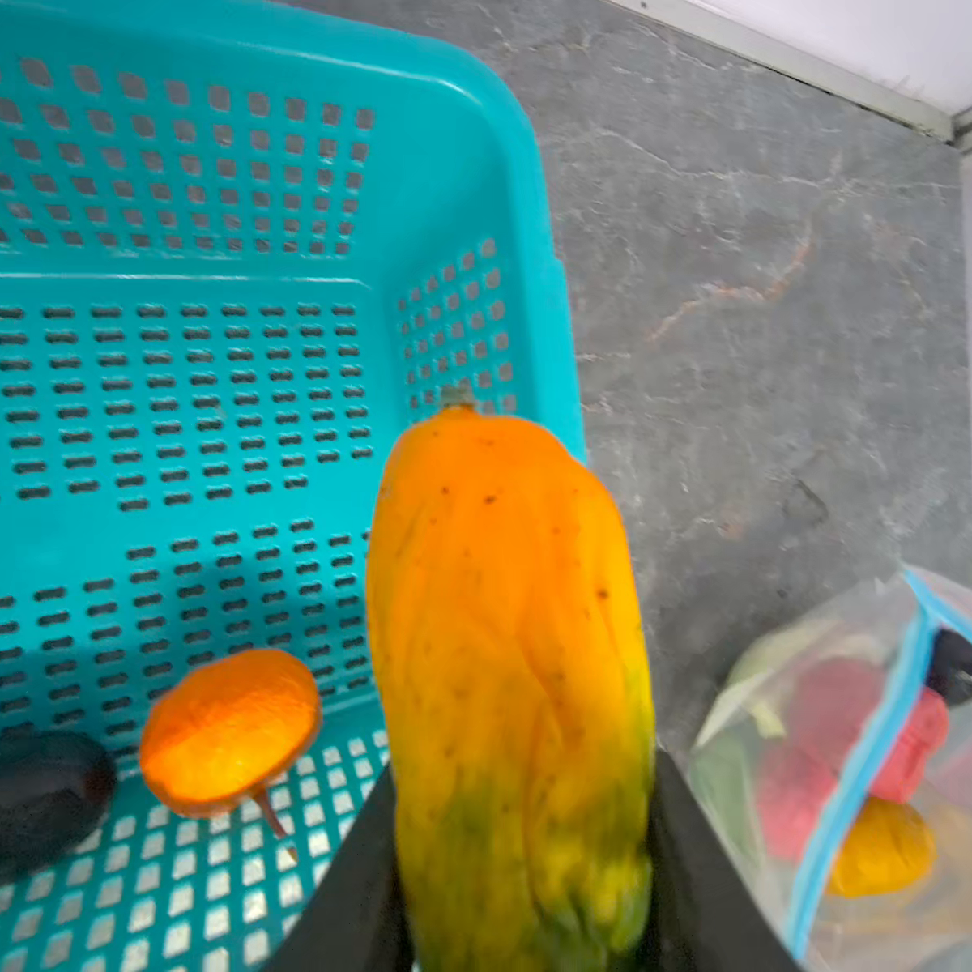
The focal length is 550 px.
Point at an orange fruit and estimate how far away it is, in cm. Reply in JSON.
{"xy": [229, 731], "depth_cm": 18.7}
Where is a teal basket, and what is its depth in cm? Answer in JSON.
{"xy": [132, 251], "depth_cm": 21.3}
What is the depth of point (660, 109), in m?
0.347
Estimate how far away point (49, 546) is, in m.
0.208
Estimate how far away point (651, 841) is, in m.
0.078
